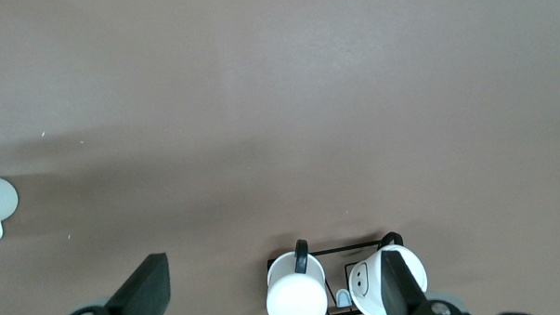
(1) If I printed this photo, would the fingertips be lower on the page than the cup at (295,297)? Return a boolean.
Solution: False
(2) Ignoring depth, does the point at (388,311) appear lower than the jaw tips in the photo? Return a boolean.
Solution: True
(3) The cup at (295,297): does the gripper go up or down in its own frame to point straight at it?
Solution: Down
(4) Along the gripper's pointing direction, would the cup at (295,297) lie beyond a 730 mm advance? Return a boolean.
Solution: False
